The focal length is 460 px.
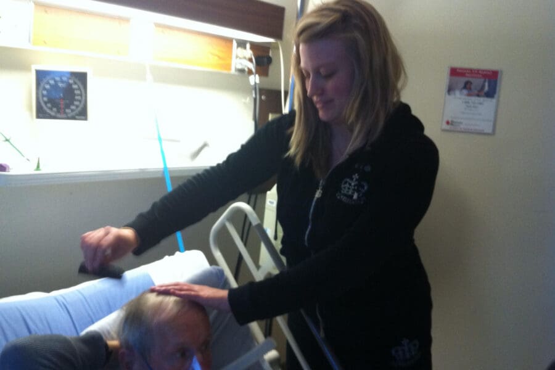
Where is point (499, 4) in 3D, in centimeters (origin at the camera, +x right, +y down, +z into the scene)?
(67, -54, 137)

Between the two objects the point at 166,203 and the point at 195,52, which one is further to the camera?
the point at 195,52

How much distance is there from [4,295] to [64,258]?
0.64ft

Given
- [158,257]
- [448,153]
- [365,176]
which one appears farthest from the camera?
[158,257]

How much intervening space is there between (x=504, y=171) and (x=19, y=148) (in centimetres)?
149

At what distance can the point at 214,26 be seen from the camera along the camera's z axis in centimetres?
155

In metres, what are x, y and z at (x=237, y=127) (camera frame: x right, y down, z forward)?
(-0.17, -0.25, 1.97)

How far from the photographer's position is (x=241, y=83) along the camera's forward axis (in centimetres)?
193

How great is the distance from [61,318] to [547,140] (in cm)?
145

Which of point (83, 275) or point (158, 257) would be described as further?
point (158, 257)

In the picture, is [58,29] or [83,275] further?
[58,29]

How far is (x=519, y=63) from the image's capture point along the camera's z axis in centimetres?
138

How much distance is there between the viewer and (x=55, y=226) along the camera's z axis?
1.46 metres

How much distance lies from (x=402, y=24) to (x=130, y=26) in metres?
0.91

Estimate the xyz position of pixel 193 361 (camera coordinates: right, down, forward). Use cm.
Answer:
(-20, 43, 111)

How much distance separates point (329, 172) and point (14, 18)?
38.7 inches

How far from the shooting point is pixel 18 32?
129 cm

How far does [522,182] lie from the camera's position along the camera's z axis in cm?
141

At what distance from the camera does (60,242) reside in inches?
58.2

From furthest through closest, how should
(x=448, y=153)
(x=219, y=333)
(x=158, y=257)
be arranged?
(x=158, y=257) > (x=448, y=153) > (x=219, y=333)

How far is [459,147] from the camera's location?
150cm

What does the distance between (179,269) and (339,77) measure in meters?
0.75

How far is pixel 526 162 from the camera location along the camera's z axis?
55.2 inches
